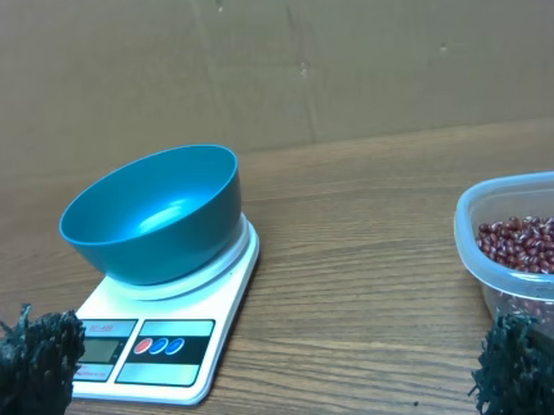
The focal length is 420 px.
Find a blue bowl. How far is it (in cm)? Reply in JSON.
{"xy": [154, 242], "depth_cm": 32.2}
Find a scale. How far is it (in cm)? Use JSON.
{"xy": [157, 325], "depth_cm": 34.3}
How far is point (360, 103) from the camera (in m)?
0.602
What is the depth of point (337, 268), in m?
0.386
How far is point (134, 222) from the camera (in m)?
0.450
